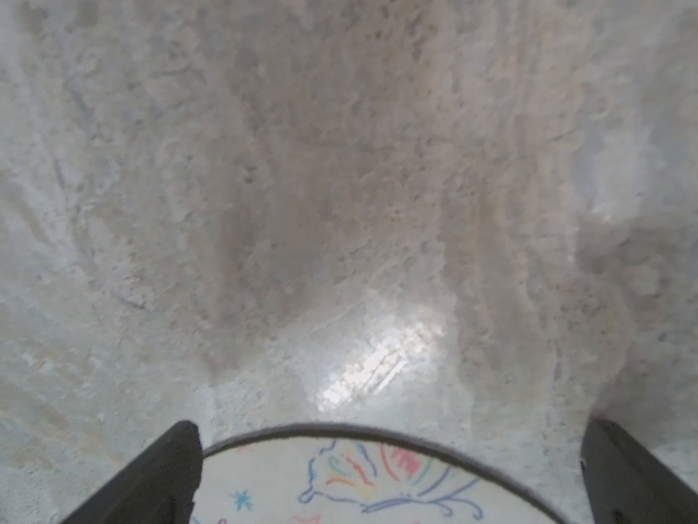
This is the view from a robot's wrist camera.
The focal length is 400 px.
<question>For a straight-on approach to the butterfly coaster at 381,492, what lateral and vertical repositioning does the gripper need first? Measure in m.</question>
<answer>0.004 meters to the left, 0.032 meters down</answer>
<question>How far is the butterfly coaster at 381,492 from me, looking through this camera? Measure in m.</question>
<answer>0.114 meters</answer>
